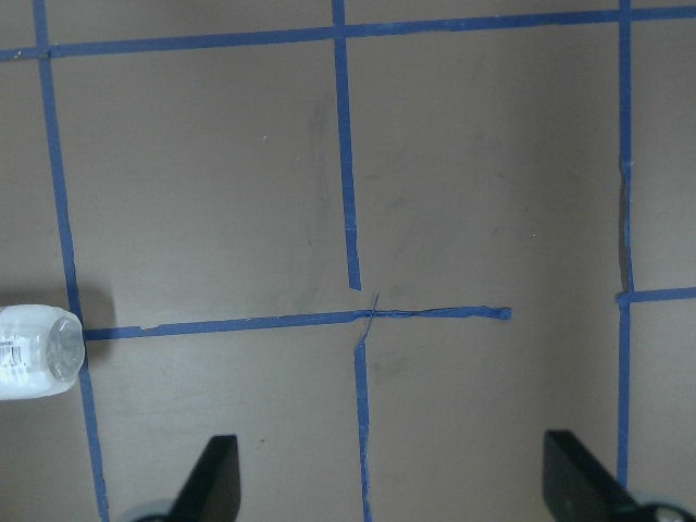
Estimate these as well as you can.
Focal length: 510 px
Prompt: Guess how far the spot at pixel x=521, y=420 is from the lens. Give it in cm. Reply in plain English.
Response: The photo places the spot at pixel x=521, y=420 at a depth of 46.0 centimetres.

Prompt: Can you tell how far the spot at pixel x=639, y=79 is from the camera (cm)? Reply in plain English.
Response: Judging by eye, the spot at pixel x=639, y=79 is 41.9 centimetres from the camera.

Prompt: how far is the spot at pixel x=369, y=429 from the spot at pixel x=480, y=497 in real life
Give it in cm. Reply in plain English.
Response: Straight-line distance, the spot at pixel x=480, y=497 to the spot at pixel x=369, y=429: 12.5 centimetres.

